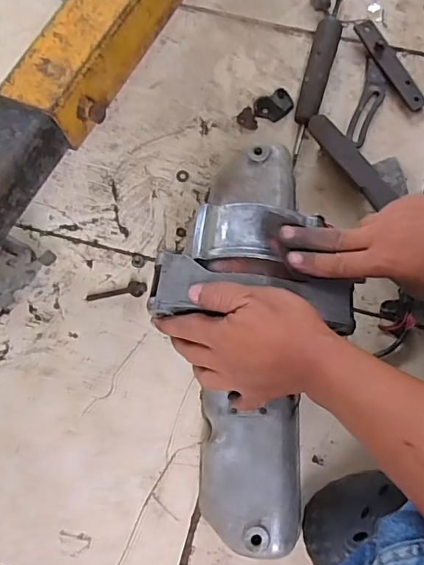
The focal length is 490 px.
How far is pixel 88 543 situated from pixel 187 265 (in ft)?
1.23

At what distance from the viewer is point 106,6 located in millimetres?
588

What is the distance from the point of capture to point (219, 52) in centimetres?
77.0

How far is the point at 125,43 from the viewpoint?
605 mm

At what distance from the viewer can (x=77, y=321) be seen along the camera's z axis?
0.66 m

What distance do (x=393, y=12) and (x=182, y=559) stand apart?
0.82 metres

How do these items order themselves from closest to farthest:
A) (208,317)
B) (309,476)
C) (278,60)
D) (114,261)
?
(208,317), (309,476), (114,261), (278,60)

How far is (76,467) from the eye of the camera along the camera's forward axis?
60.4cm

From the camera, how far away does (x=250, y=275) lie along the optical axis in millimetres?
414

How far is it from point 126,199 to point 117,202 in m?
0.01

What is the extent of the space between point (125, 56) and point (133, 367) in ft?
1.22

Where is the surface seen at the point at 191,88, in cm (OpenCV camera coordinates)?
(-2.7, -28.1, 75.3)

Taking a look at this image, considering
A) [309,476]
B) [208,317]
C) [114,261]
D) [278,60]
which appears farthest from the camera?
[278,60]

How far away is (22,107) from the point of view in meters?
0.56

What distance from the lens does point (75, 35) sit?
57.7 cm

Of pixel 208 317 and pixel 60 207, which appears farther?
pixel 60 207

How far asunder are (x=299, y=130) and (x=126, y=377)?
417 millimetres

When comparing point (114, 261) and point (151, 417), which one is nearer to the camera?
point (151, 417)

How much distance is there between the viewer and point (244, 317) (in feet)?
1.23

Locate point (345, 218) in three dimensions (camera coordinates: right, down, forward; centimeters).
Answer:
(17.9, -8.5, 65.2)

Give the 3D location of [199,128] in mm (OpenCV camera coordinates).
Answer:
(-16, -219, 731)

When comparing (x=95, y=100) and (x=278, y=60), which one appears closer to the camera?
(x=95, y=100)

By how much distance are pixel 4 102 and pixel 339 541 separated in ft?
1.94
